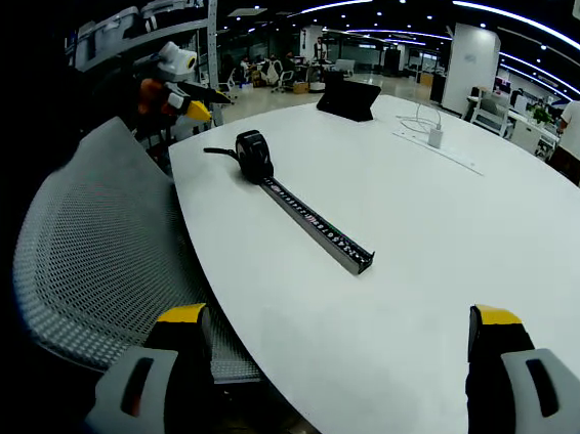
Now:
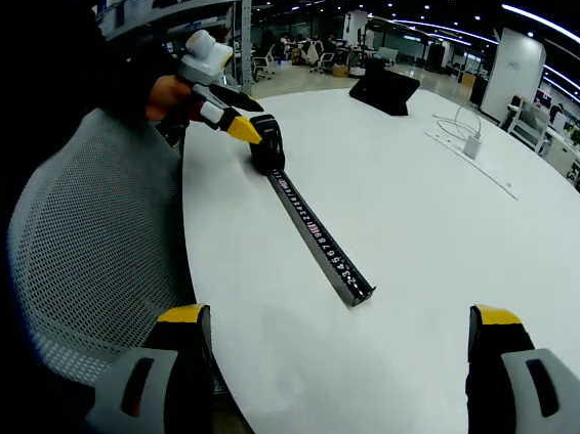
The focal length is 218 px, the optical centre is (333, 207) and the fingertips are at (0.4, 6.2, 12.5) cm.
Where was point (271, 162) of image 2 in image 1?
[260, 171]
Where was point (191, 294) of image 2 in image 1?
[207, 288]
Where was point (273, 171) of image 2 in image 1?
[263, 180]
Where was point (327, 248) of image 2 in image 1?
[327, 232]
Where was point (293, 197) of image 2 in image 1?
[288, 197]
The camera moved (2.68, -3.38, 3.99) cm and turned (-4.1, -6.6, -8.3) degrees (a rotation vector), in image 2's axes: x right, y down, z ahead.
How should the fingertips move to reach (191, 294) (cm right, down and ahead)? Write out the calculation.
Same point in image 1: (207, 288)
Lens distortion: too large to triangulate
Estimated depth ≈ 21.4 cm
Right of the camera ≈ -17.7 cm
Down from the camera ≈ 10.8 cm
From the fingertips = (right, down, depth) − fingertips = (-17.7, 10.8, 21.4) − (0.4, 6.2, 12.5) = (-18.1, 4.6, 8.9) cm
If I closed now, would that point be between the fingertips? no
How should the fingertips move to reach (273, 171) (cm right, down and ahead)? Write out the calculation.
Same point in image 1: (263, 180)
Lens distortion: small
Without the rotation = (263, 180) rotated by (4.1, 6.6, 8.3) degrees = (295, 157)
Shift in x = 295 − 273 = 22 px
Pixels from centre = 295 − 333 = -38 px
Depth = (focal length × move right − pixels from centre × move ahead) ÷ shift = (218 × 2.68 − (-38) × 3.99) ÷ 22 = (584.24 − (-151.62)) ÷ 22 = 735.86 ÷ 22 = 33.4 cm
Right of the camera ≈ -9.6 cm
Down from the camera ≈ -5.8 cm
From the fingertips = (right, down, depth) − fingertips = (-9.6, -5.8, 33.4) − (0.4, 6.2, 12.5) = (-10.0, -12.0, 20.9) cm
If I closed now, would that point be between the fingertips? no
